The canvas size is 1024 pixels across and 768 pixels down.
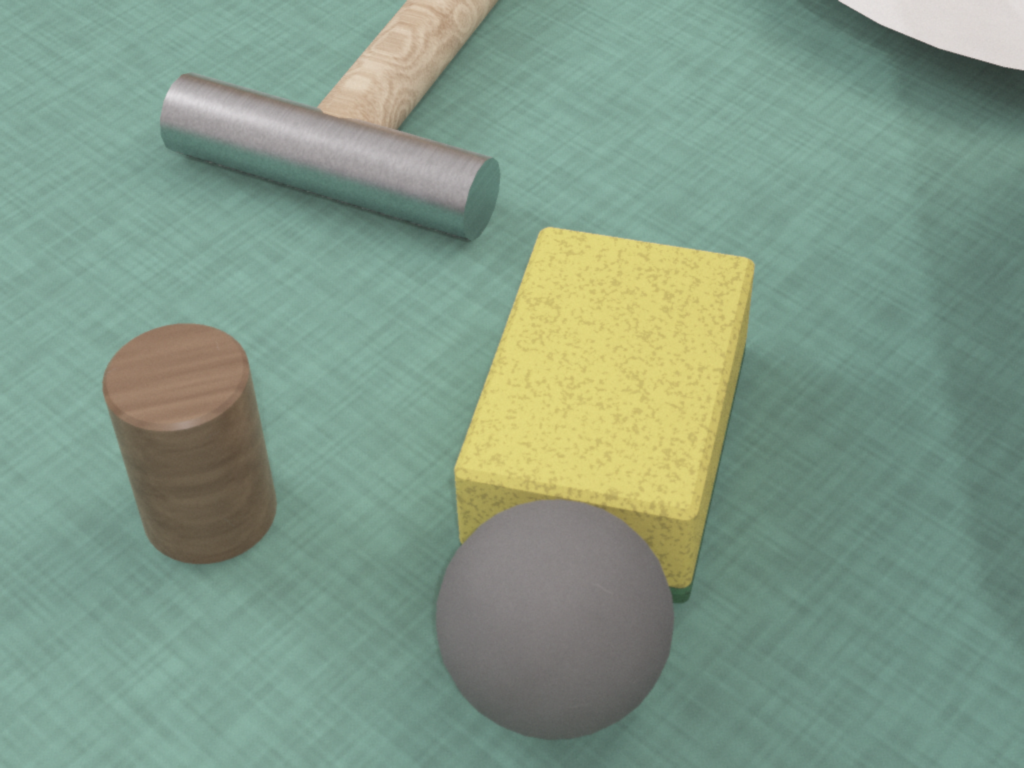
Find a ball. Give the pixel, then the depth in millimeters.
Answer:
[554,619], 378 millimeters

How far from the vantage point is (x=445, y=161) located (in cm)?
52.3

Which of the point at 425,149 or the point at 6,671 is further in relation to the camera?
the point at 425,149

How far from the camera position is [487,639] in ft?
1.255

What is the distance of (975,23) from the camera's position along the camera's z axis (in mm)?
592

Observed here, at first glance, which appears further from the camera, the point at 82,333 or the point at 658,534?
the point at 82,333

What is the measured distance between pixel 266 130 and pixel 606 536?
21.3 centimetres

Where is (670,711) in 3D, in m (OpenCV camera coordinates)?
(0.039, 0.081, 0.421)

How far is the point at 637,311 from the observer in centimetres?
46.1

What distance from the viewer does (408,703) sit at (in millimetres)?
424

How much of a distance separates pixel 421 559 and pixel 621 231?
0.461 ft

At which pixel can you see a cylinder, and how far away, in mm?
(192,441), 417 mm

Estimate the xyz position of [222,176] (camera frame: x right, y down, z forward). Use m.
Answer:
(-0.096, -0.069, 0.561)

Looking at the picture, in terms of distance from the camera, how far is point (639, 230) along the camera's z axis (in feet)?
1.768

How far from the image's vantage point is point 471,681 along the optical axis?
38.9 centimetres

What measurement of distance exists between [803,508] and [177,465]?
6.61 inches

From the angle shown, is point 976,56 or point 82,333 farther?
point 976,56

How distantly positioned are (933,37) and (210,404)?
0.948ft

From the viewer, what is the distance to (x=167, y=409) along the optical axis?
41.6 centimetres
